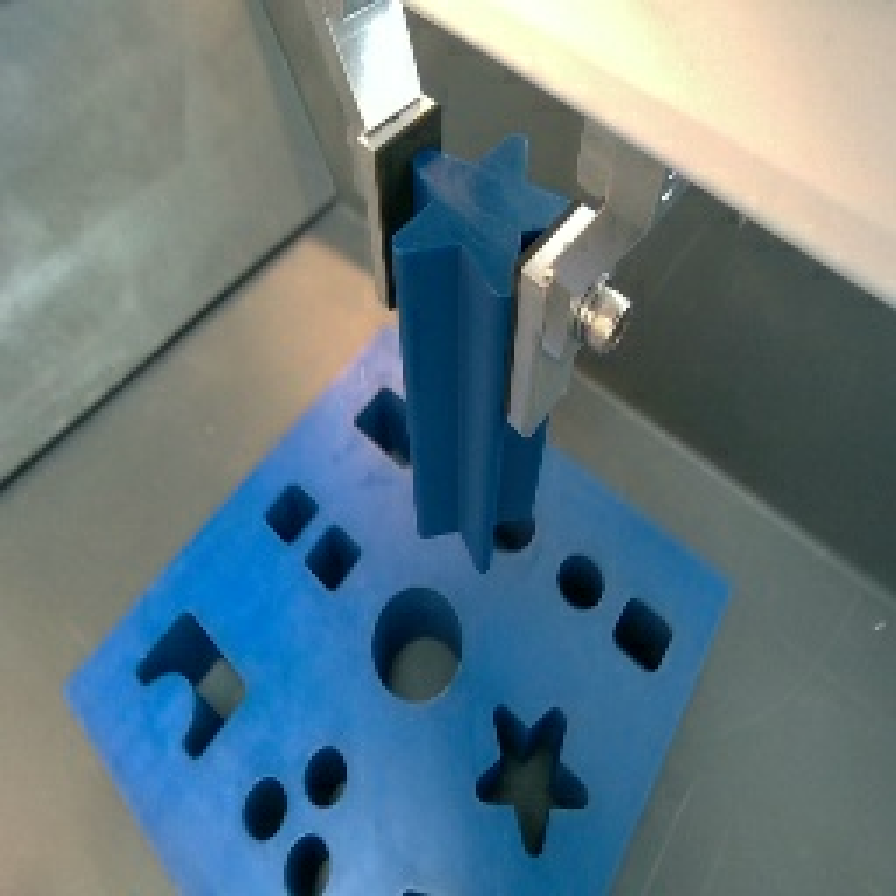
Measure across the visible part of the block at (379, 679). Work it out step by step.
Real span ≈ 22.8 cm
Edges: (197, 539), (616, 861)
Span in the image = √((616 − 197)² + (861 − 539)²) = 528 px
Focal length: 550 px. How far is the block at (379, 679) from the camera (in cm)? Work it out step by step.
Distance from the camera = focal length × real span / span in the image = 550 × 22.8 / 528 = 23.8 cm
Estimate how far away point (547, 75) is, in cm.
8.4
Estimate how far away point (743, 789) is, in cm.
26.8
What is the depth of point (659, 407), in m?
0.361
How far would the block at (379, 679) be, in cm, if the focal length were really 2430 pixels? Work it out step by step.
Distance from the camera = focal length × real span / span in the image = 2430 × 22.8 / 528 = 104.9 cm
